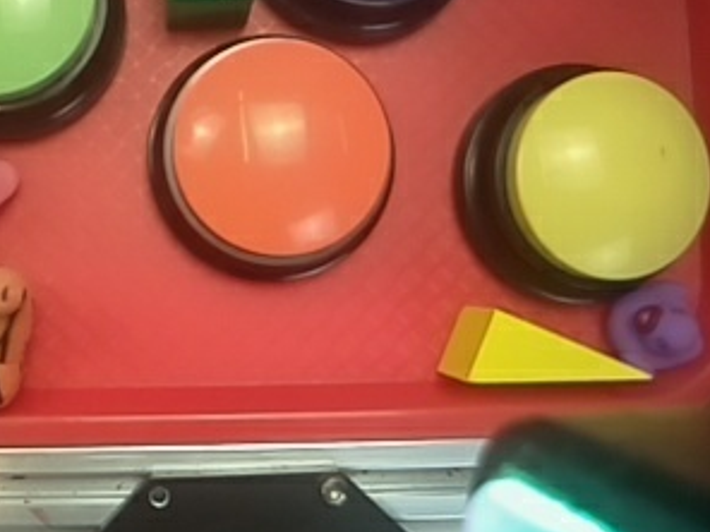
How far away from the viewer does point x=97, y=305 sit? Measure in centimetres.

26.9

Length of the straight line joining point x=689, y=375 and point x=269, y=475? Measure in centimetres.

15.4

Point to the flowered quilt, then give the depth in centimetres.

not in the image

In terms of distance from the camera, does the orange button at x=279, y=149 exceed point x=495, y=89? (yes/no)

no

